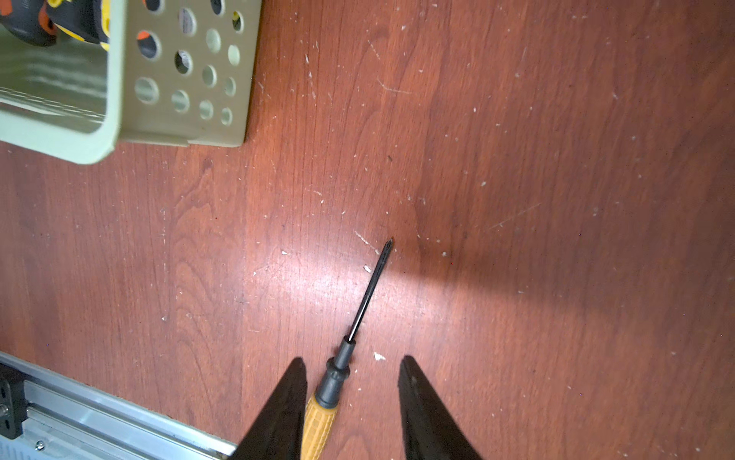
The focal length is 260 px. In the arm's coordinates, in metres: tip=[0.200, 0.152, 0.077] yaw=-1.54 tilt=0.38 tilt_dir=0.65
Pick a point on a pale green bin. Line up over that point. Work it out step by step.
Pale green bin: at (82, 98)
Where the gripper would land: (377, 291)
Offset right in the picture ≈ -0.220 m
Offset up in the picture ≈ 0.122 m
Picture right, in the arm's axes = (cos(yaw), sin(yaw)) = (cos(-1.54), sin(-1.54)) = (0.031, -1.000)
Picture up, in the arm's axes = (-sin(yaw), cos(yaw)) = (1.000, 0.031)
Move = offset right * picture right + offset up * picture up = -0.220 * (0.031, -1.000) + 0.122 * (1.000, 0.031) = (0.115, 0.224) m
New position = tip + move = (0.200, 0.152) + (0.115, 0.224) = (0.315, 0.376) m
Length of the move = sqrt(0.115^2 + 0.224^2) = 0.252 m
Lined up before moving (within 0.02 m)? 0.252 >= 0.02, so no
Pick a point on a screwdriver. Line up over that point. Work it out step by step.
Screwdriver: at (322, 403)
Where the gripper would land: (377, 291)
Offset right in the picture ≈ -0.032 m
Offset up in the picture ≈ -0.068 m
Picture right, in the arm's axes = (cos(yaw), sin(yaw)) = (cos(-1.54), sin(-1.54)) = (0.031, -1.000)
Picture up, in the arm's axes = (-sin(yaw), cos(yaw)) = (1.000, 0.031)
Move = offset right * picture right + offset up * picture up = -0.032 * (0.031, -1.000) + (-0.068) * (1.000, 0.031) = (-0.069, 0.030) m
New position = tip + move = (0.200, 0.152) + (-0.069, 0.030) = (0.131, 0.182) m
Length of the move = sqrt((-0.069)^2 + 0.030^2) = 0.075 m
Lined up before moving (within 0.02 m)? 0.075 >= 0.02, so no
